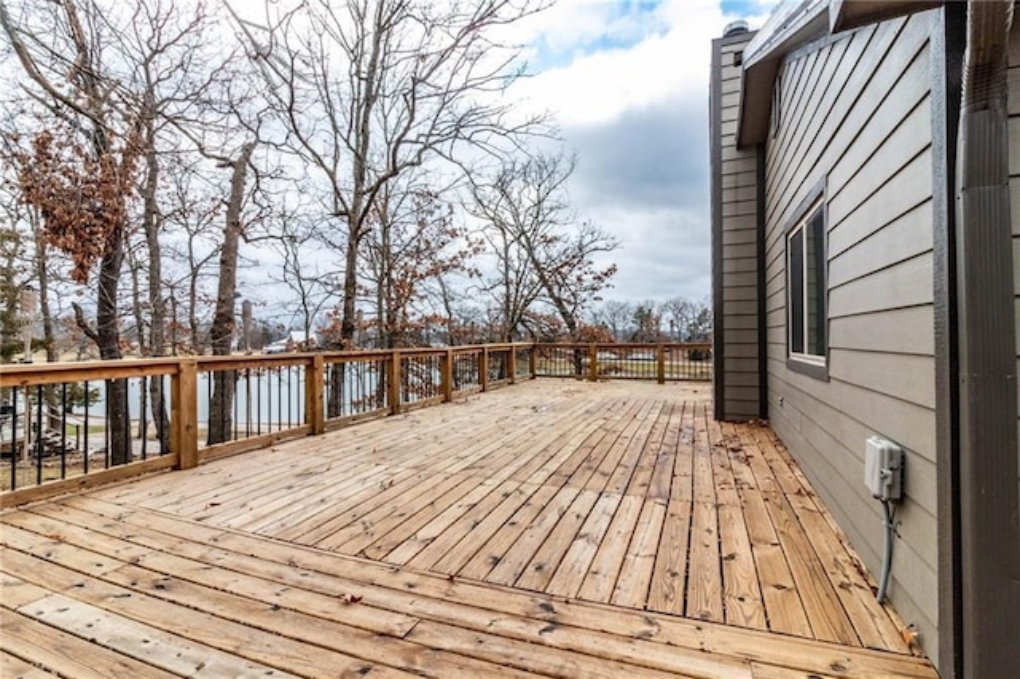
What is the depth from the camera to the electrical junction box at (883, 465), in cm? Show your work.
Edge pixels: (882, 436), (882, 501)
Real size parallel to the image plane: about 23.2 cm
Size in the image = 501 - 436 = 65 px
Focal length: about 480 px
Depth = focal length * real size / size in the image = 480 * 23.2 / 65 = 171.3 cm
